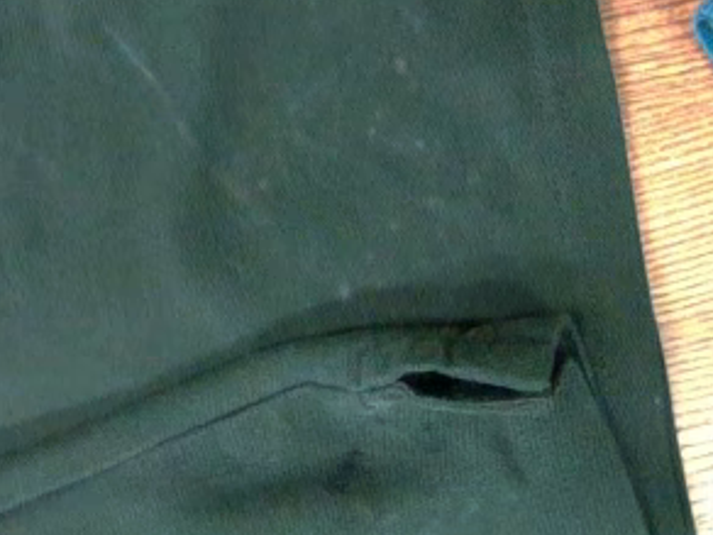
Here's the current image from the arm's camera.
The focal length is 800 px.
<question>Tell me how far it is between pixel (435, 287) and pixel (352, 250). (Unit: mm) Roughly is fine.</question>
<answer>23 mm</answer>
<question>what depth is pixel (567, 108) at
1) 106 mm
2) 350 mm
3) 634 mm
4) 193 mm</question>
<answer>4) 193 mm</answer>
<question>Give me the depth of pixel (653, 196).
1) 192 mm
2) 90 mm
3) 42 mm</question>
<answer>1) 192 mm</answer>
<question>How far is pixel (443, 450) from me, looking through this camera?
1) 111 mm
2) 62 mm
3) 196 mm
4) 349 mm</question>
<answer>3) 196 mm</answer>
